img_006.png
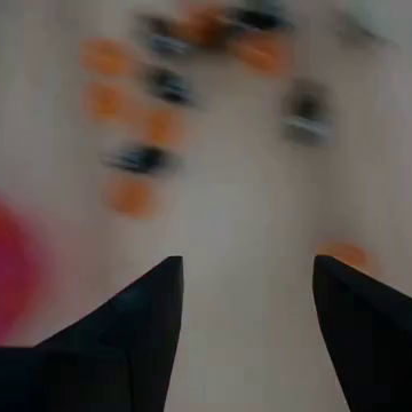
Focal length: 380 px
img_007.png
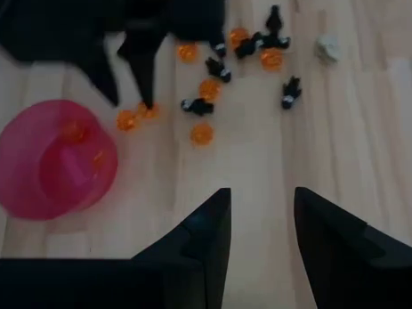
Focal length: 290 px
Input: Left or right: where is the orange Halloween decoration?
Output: right
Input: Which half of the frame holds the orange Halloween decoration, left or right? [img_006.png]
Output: left
